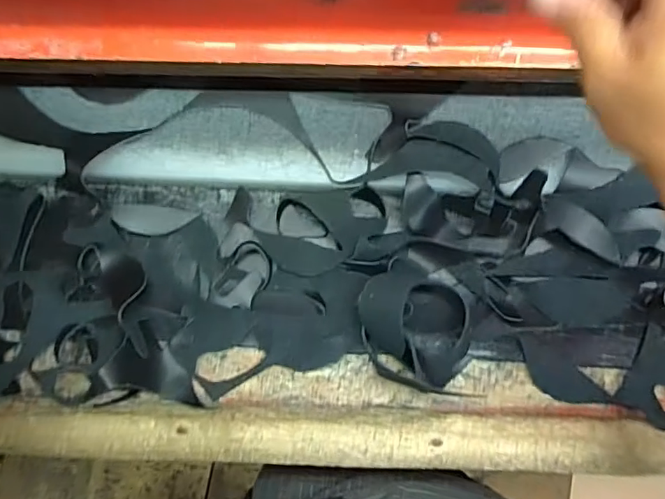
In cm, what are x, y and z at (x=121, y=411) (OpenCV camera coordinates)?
(-17.3, 13.3, 44.2)

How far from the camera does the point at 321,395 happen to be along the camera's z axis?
463 mm

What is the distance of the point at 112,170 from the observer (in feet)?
1.494

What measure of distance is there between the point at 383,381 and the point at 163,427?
7.24 inches

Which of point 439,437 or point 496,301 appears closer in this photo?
point 439,437

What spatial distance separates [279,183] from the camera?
47.6 cm

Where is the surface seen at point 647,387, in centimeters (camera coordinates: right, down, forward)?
(26.0, 11.4, 44.5)

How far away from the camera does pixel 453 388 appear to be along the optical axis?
1.522ft

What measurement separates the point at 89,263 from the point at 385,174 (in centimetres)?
27.6

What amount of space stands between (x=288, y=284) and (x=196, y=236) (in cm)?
9.8

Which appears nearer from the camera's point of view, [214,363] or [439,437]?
[439,437]

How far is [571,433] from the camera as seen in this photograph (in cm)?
42.4

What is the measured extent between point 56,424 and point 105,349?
0.219 ft

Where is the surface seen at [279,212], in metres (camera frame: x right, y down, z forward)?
(-0.049, -0.034, 0.500)

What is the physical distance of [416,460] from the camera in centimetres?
42.0

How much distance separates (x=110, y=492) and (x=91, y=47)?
1155mm

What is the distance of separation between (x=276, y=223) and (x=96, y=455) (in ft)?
0.792

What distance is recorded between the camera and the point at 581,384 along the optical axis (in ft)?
1.476

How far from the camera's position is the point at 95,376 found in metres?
0.418

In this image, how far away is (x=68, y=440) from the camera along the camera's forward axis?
42.3 centimetres

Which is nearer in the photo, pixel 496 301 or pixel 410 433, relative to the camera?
pixel 410 433
